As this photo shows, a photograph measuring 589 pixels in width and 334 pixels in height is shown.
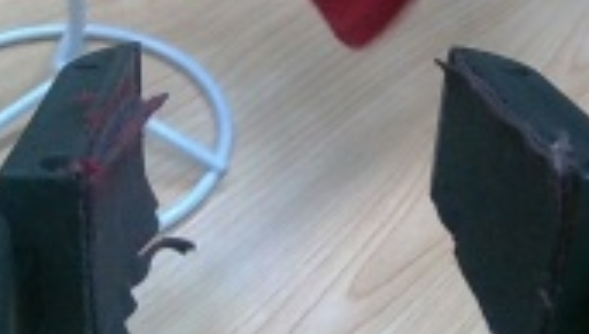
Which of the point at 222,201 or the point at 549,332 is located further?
the point at 222,201

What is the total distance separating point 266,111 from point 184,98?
36 mm

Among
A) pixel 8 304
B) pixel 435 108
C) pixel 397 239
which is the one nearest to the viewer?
pixel 8 304

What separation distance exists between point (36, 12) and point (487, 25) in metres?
0.227

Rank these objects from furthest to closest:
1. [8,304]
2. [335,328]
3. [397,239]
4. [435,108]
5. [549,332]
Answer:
[435,108] > [397,239] > [335,328] > [549,332] > [8,304]

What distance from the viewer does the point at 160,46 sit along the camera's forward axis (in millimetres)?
332

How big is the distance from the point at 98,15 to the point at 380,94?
140 mm

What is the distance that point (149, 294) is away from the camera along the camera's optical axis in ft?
0.798

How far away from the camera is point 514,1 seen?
0.409m

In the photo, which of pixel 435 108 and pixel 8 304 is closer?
pixel 8 304

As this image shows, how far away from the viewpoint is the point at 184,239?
0.261 meters

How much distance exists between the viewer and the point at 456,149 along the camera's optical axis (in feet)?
0.336

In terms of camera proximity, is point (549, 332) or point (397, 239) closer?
point (549, 332)

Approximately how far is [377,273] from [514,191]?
179 millimetres

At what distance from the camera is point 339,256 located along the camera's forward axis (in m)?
0.265

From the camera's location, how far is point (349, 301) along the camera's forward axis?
25.3cm

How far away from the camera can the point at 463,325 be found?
0.254 meters

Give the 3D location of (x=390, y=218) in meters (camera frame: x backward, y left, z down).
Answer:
(-0.282, -0.035, 0.018)

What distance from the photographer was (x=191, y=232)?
0.264 meters

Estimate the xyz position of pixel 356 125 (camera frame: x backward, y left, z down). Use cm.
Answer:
(-31.7, -2.5, -1.8)

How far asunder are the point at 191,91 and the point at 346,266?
0.346 feet

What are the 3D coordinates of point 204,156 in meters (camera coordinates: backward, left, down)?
(-0.283, 0.034, -0.004)
